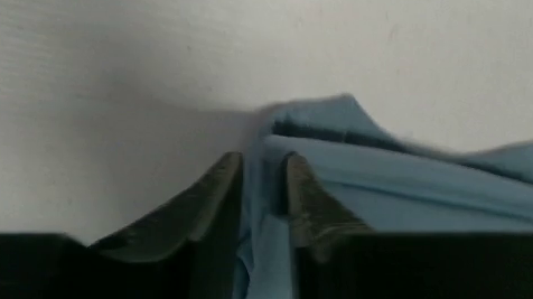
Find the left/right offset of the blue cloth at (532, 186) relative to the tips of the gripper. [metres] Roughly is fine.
0.15 metres right
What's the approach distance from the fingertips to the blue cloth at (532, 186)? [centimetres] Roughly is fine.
4 centimetres
